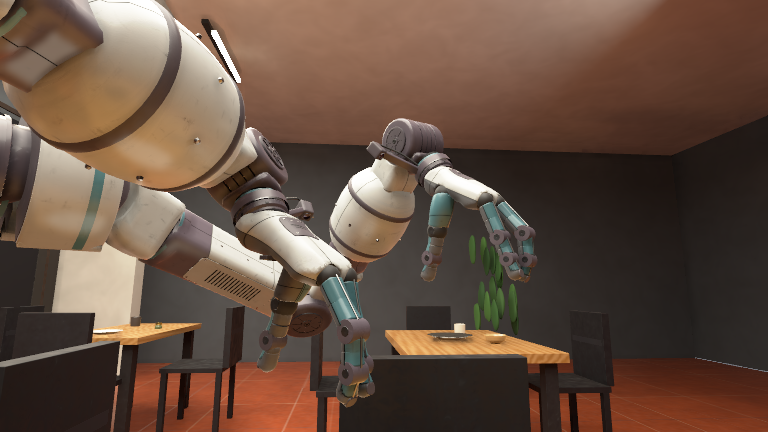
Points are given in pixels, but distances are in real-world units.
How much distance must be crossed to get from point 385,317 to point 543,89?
12.806 feet

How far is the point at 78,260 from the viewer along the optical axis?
16.581ft

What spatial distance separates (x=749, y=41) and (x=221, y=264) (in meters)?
5.308

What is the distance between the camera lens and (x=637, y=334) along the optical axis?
681.0 cm

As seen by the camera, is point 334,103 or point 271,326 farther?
point 334,103

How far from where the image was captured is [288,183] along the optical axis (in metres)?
6.750

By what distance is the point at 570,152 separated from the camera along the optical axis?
7.263 meters

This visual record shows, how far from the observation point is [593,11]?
142.07 inches

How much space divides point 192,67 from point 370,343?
644.1cm

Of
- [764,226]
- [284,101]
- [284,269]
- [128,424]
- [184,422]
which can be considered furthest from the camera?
[764,226]

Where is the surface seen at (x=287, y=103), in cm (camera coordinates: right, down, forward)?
(-124.1, -144.7, 541.8)

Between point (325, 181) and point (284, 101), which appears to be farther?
point (325, 181)

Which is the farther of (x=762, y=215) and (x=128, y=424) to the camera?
(x=762, y=215)

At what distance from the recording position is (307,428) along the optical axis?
10.737ft

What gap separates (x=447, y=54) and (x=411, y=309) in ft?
8.396

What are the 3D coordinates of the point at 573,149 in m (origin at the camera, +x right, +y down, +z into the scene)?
(3.207, -1.125, 7.129)

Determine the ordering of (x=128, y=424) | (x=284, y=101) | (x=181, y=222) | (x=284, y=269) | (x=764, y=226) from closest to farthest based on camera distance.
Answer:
(x=284, y=269)
(x=181, y=222)
(x=128, y=424)
(x=284, y=101)
(x=764, y=226)

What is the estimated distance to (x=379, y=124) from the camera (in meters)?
6.091

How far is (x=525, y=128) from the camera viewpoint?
6216 mm

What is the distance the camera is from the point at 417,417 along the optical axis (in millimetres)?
865

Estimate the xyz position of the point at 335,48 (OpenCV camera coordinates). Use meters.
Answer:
(-0.481, -1.662, 4.179)

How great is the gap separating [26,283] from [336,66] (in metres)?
4.075

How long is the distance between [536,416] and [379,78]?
3.729 metres
